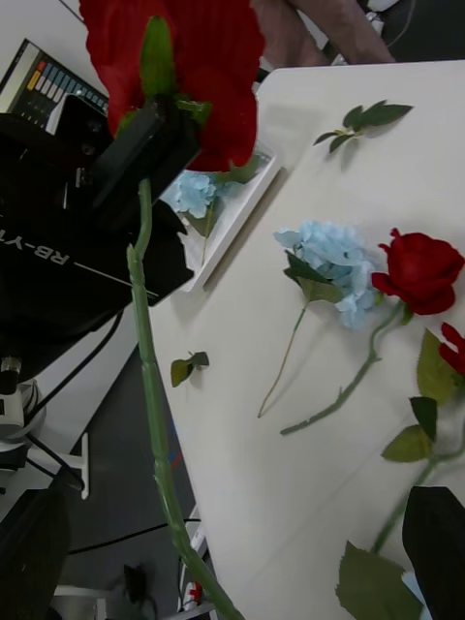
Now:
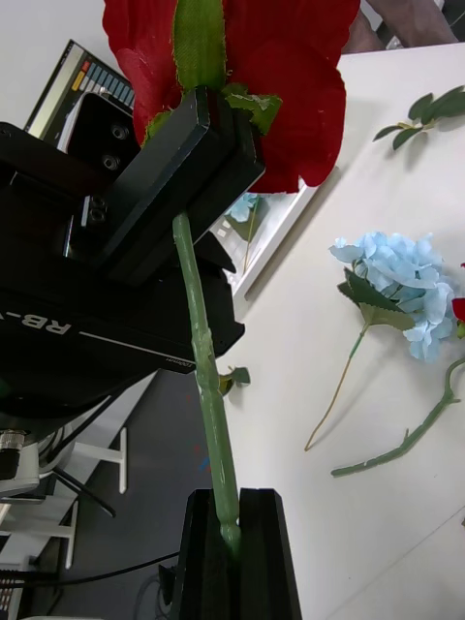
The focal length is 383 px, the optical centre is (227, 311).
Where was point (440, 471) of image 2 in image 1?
[366, 417]
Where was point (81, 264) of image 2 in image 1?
[76, 215]
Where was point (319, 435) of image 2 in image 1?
[269, 402]
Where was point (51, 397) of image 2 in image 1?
[47, 324]
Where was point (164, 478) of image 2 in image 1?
[127, 479]
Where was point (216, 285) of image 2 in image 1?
[172, 244]
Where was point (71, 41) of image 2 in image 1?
[25, 40]
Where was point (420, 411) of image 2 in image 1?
[351, 371]
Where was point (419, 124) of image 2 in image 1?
[352, 131]
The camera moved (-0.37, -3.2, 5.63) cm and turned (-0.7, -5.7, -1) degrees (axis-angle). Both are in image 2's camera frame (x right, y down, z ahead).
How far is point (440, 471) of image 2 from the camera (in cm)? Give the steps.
Same point in image 1: (366, 417)
Lens distortion: small
Without the rotation = (366, 417) rotated by (0.7, 5.7, 1) degrees = (408, 419)
Parallax in y = 419 - 471 = -52 px
Pixels from centre = 419 - 311 = 108 px
Depth = (focal length × move down - pixels from centre × move ahead) / parallax = (383 × (-3.2) - 108 × 5.63) / (-52) = (-1225.6 - 608.04) / (-52) = -1833.64 / (-52) = 35.3 cm
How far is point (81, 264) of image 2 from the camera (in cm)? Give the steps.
Same point in image 1: (76, 215)
Lens distortion: small
Without the rotation = (76, 215) rotated by (0.7, 5.7, 1) degrees = (120, 211)
Parallax in y = 211 - 264 = -53 px
Pixels from centre = 211 - 311 = -100 px
Depth = (focal length × move down - pixels from centre × move ahead) / parallax = (383 × (-3.2) - (-100) × 5.63) / (-53) = (-1225.6 - (-563)) / (-53) = -662.6 / (-53) = 12.5 cm
